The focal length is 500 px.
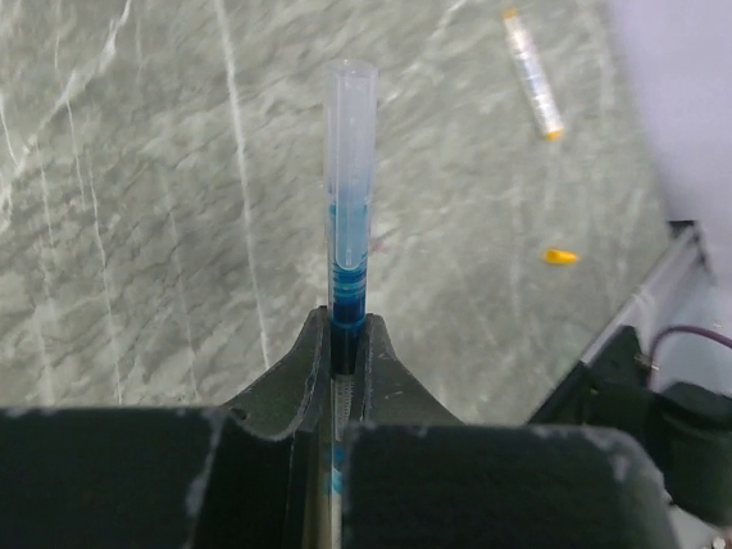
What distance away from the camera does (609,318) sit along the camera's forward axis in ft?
1.607

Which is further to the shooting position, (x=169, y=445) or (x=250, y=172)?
(x=250, y=172)

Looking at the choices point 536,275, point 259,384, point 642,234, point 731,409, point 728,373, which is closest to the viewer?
point 259,384

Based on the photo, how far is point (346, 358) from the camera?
105 mm

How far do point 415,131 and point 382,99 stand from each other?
0.033 metres

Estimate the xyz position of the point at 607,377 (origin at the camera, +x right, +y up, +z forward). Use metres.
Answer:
(0.224, -0.096, 0.462)

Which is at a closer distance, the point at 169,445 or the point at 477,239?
the point at 169,445

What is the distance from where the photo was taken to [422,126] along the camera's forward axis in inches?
13.78

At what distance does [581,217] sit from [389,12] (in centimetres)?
25.6

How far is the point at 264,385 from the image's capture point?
3.53 inches

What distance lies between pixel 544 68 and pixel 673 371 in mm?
373

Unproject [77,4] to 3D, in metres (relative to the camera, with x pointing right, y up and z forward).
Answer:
(-0.134, 0.126, 0.231)

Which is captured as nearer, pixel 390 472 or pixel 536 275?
pixel 390 472

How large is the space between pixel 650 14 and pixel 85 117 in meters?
0.544

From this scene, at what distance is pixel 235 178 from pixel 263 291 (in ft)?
0.211

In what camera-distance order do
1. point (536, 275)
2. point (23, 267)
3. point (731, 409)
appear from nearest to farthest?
point (23, 267) < point (731, 409) < point (536, 275)

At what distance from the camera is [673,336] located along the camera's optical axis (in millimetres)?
561

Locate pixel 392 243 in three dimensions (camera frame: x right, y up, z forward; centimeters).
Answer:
(1.8, 2.1, 33.6)

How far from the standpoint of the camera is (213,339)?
0.268 m

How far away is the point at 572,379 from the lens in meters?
0.449

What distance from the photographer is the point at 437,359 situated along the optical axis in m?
0.359

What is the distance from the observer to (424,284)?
0.352m

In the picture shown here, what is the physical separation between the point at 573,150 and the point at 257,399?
44.6cm
